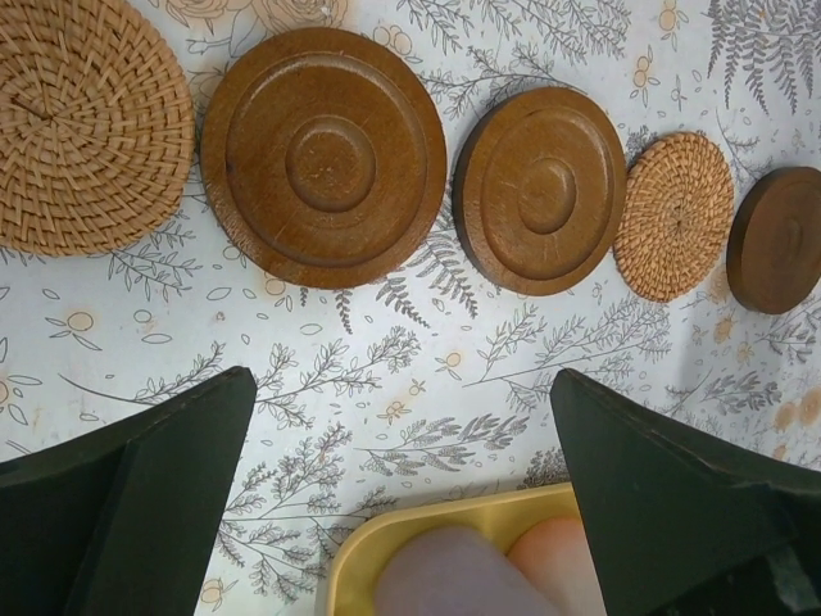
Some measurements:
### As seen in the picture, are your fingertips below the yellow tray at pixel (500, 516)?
Nope.

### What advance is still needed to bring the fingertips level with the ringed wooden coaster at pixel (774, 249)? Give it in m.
Still 0.186 meters.

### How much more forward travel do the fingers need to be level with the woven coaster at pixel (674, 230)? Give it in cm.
That'd be 16.4 centimeters.

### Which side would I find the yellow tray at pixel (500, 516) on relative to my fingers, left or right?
My answer: right.

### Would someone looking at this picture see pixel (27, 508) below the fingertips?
Yep.

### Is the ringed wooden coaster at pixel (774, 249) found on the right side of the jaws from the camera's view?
yep

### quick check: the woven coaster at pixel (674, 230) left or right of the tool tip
That's right.

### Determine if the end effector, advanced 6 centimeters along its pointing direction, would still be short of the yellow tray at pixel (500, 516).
nope

